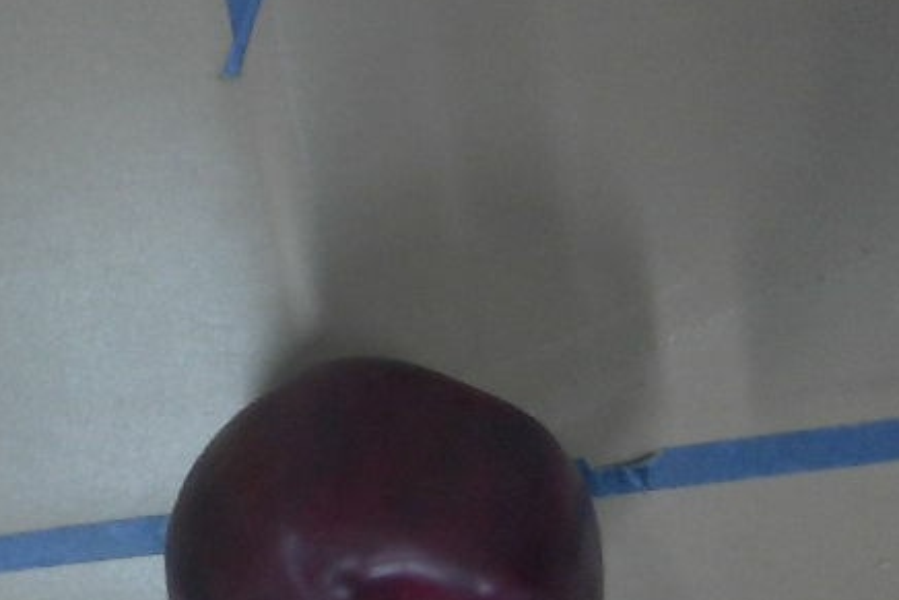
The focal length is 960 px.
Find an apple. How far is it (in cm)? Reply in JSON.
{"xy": [384, 549], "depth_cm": 14.6}
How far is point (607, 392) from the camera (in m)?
0.205
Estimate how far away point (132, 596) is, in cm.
23.2
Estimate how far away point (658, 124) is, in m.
0.189
